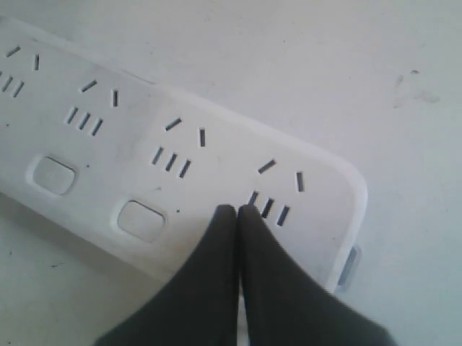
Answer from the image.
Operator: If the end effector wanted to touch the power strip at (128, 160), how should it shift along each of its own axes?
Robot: 3.9 cm to the left, 2.2 cm up, 2.9 cm forward
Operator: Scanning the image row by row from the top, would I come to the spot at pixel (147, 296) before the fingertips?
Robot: no
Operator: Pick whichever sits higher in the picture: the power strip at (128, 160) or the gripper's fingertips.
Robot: the power strip at (128, 160)
